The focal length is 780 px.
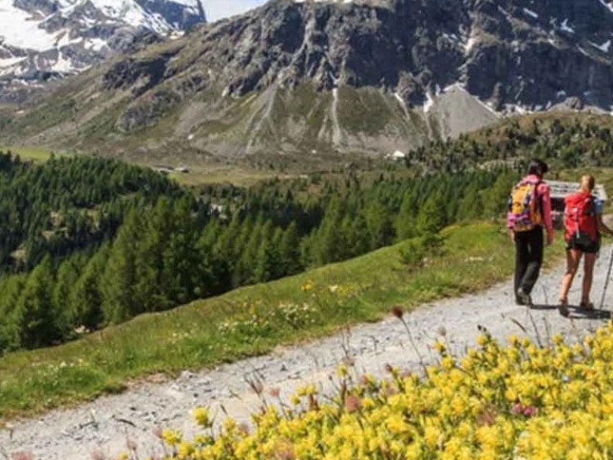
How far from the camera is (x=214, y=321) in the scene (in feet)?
69.9

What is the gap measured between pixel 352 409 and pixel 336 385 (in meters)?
4.21

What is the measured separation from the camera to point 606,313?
54.9ft

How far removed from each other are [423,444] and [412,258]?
114 feet

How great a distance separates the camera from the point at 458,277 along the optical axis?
24.2 meters

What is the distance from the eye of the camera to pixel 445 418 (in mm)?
5200

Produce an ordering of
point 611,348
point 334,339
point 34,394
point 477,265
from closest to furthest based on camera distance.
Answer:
point 611,348
point 34,394
point 334,339
point 477,265

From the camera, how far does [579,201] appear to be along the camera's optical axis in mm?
18085

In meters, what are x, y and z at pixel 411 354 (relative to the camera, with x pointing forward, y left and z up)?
(14.79, -1.91, -2.32)

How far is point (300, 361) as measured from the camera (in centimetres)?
1621

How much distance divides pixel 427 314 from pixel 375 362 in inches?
222

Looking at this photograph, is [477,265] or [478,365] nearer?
[478,365]

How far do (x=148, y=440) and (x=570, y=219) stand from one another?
1092 centimetres

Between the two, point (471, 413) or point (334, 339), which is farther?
point (334, 339)

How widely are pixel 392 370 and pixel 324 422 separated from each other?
129cm

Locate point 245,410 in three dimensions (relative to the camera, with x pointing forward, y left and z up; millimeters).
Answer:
(12013, 954, -2791)

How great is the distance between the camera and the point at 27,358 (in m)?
28.0

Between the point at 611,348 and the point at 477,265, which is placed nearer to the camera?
the point at 611,348

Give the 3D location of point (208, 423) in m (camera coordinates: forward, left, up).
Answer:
(5.36, 0.68, -1.35)

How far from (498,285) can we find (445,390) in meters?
18.5

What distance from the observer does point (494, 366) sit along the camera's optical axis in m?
7.05

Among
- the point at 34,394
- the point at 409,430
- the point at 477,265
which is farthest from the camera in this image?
the point at 477,265

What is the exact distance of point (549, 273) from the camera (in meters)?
25.6
